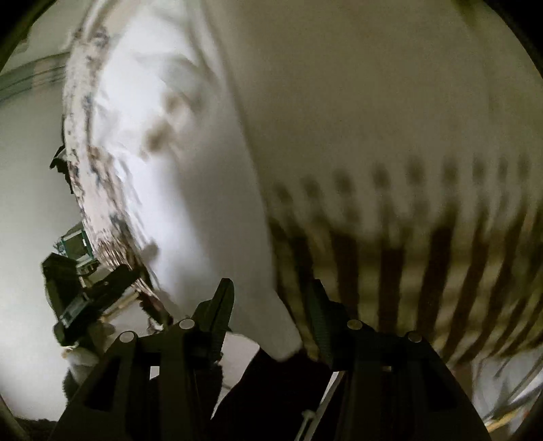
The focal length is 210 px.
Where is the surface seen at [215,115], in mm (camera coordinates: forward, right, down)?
(187, -56, -116)

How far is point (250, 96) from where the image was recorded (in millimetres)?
184

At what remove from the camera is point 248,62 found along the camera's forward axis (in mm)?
167

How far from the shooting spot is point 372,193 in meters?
0.172

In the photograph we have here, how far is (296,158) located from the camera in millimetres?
191

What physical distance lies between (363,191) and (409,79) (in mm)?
117

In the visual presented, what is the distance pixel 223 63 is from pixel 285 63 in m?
0.070

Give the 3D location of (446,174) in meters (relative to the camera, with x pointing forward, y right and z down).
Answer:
(0.131, 0.156, -0.047)

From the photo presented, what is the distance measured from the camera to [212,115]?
188 millimetres

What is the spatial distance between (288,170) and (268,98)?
0.077 m

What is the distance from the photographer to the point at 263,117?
7.40 inches

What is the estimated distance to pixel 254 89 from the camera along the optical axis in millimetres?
178

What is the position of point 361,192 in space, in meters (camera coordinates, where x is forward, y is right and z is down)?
(0.176, 0.083, -0.032)

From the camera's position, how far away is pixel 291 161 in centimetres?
19.5

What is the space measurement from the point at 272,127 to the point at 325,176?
0.070m

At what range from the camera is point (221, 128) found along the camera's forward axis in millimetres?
192

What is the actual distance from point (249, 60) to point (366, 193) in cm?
18.0
